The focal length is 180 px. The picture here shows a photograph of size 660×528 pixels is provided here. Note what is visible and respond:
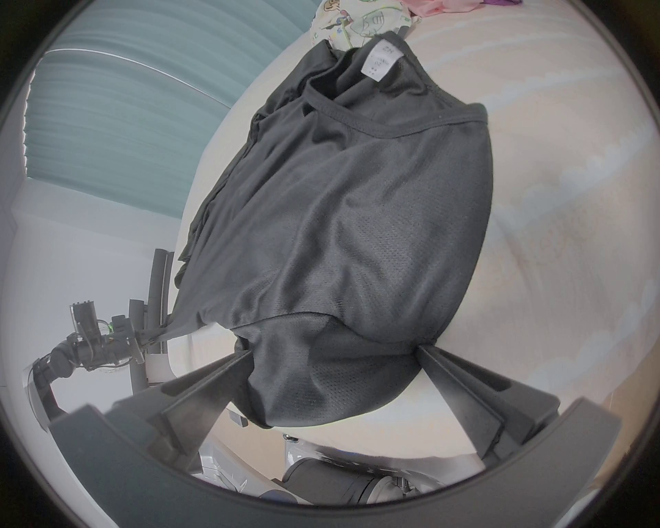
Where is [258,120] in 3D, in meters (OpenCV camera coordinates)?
(-0.114, -0.231, 0.228)

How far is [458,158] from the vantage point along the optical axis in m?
0.080

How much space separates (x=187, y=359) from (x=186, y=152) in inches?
75.17

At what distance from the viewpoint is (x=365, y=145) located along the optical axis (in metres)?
0.115

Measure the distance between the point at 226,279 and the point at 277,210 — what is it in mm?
104

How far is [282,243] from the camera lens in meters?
0.148

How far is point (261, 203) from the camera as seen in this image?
0.181 metres

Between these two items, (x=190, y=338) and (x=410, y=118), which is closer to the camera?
(x=410, y=118)

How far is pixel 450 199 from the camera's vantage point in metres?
0.081

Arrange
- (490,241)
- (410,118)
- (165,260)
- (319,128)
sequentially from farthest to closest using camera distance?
1. (165,260)
2. (319,128)
3. (410,118)
4. (490,241)

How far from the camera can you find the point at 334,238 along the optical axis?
116 millimetres

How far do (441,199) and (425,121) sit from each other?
0.065m

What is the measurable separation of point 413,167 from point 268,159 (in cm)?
17.0

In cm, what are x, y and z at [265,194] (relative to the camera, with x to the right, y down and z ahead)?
(-6.9, -7.5, 17.9)

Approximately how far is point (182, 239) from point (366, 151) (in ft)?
2.730

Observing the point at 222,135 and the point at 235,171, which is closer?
the point at 235,171

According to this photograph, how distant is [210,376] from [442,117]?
194 mm

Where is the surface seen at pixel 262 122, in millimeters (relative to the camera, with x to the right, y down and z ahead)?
(-104, -222, 223)

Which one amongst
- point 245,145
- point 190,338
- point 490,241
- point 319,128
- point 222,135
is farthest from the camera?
point 222,135

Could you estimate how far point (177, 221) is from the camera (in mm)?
1906

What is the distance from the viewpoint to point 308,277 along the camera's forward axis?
0.115 m

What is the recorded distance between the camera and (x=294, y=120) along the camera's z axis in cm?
18.8
